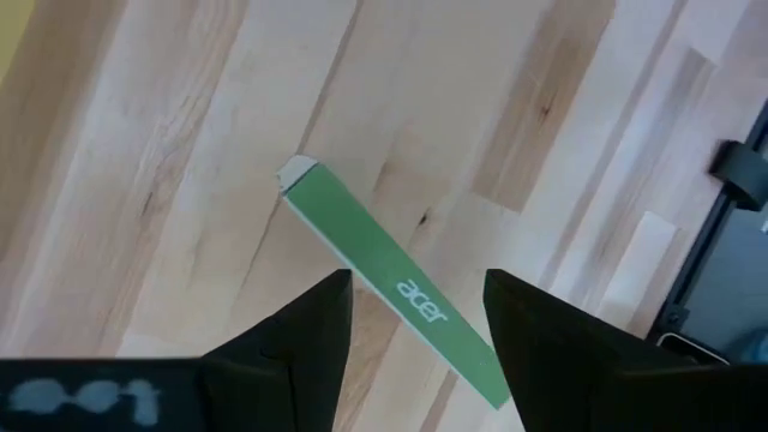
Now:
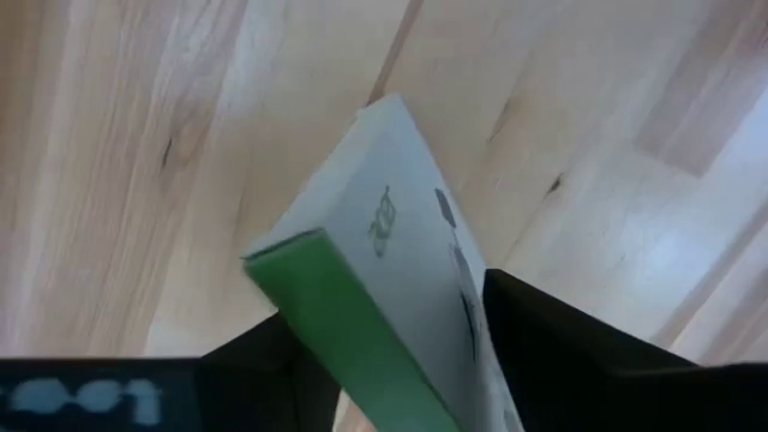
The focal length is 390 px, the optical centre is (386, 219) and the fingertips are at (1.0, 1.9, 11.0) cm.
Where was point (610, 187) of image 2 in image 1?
[462, 220]
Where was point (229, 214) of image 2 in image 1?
[190, 246]
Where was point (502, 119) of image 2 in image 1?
[380, 178]
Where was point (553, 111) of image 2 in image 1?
[416, 171]
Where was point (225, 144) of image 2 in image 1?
[190, 195]
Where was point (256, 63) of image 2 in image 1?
[214, 141]
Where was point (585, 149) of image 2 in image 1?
[440, 195]
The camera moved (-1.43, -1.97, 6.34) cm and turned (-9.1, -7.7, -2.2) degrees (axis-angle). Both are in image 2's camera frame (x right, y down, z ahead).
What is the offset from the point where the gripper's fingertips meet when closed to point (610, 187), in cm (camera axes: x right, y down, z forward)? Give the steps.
Match in image 1: (462, 220)
Lens distortion: small
Corrected for the turn = (462, 220) rotated by (9.1, 7.7, 2.2) degrees = (521, 160)
Disparity in x = 521 − 610 = -89 px
Pixels from centre = 521 − 386 = 135 px
Depth = (focal length × move right − pixels from centre × move ahead) ÷ disparity = (390 × (-1.43) − 135 × 6.34) ÷ (-89) = (-557.7 − 855.9) ÷ (-89) = -1413.6 ÷ (-89) = 15.9 cm
Right of the camera = (x − centre x) × depth ÷ focal length = (610 − 386) × 15.9 ÷ 390 = 9.1 cm
Down from the camera = (y − centre y) × depth ÷ focal length = (187 − 219) × 15.9 ÷ 390 = -1.3 cm
Offset = (right, down, depth) − fingertips = (9.1, -1.3, 15.9) − (1.0, 1.9, 11.0) = (8.1, -3.2, 4.9) cm
Between the fingers? no
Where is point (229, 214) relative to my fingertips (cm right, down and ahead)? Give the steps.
Match in image 1: (190, 246)
Lens distortion: small
Corrected for the turn = (190, 246) rotated by (9.1, 7.7, 2.2) degrees = (252, 178)
Disparity in y = 178 − 214 = -36 px
Pixels from centre = 178 − 219 = -41 px
Depth = (focal length × move down − pixels from centre × move ahead) ÷ disparity = (390 × (-1.97) − (-41) × 6.34) ÷ (-36) = (-768.3 − (-259.94)) ÷ (-36) = -508.36 ÷ (-36) = 14.1 cm
Right of the camera = (x − centre x) × depth ÷ focal length = (229 − 386) × 14.1 ÷ 390 = -5.7 cm
Down from the camera = (y − centre y) × depth ÷ focal length = (214 − 219) × 14.1 ÷ 390 = -0.2 cm
Offset = (right, down, depth) − fingertips = (-5.7, -0.2, 14.1) − (1.0, 1.9, 11.0) = (-6.7, -2.1, 3.1) cm
Between the fingers? no
